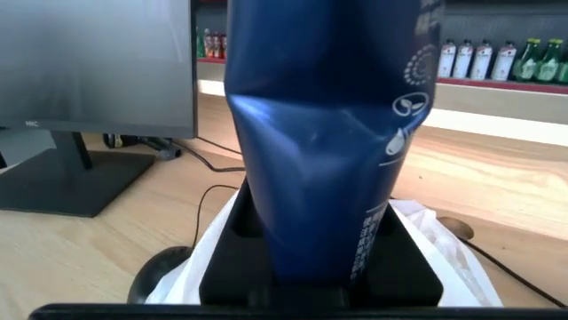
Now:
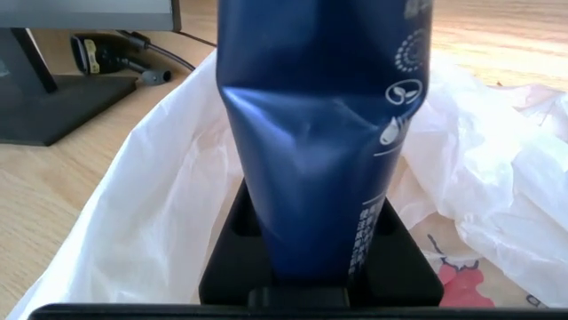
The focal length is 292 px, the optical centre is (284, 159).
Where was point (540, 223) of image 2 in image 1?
hidden
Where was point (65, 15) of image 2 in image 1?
[114, 124]
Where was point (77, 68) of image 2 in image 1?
[105, 145]
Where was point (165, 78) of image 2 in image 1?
[176, 155]
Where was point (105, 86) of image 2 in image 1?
[130, 166]
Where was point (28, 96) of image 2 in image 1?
[69, 172]
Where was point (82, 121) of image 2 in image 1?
[115, 196]
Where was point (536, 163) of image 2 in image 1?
hidden
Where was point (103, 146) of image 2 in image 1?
[134, 218]
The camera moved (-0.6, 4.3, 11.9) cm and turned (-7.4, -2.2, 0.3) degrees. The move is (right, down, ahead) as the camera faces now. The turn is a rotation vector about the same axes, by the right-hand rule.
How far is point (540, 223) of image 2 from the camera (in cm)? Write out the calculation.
In image 1: hidden, so can't triangulate
Depth by eye ~ 14.7 cm
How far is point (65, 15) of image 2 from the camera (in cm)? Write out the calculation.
In image 1: (114, 124)
Lens distortion: small
Corrected for the turn = (114, 124) rotated by (7.4, 2.2, -0.3) degrees = (125, 87)
Shift in y = 87 - 15 = 72 px
Pixels from centre = 87 - 159 = -72 px
Depth = (focal length * move down - pixels from centre * move ahead) / shift = (292 * 4.3 - (-72) * 11.9) / 72 = (1255.6 - (-856.8)) / 72 = 2112.4 / 72 = 29.3 cm
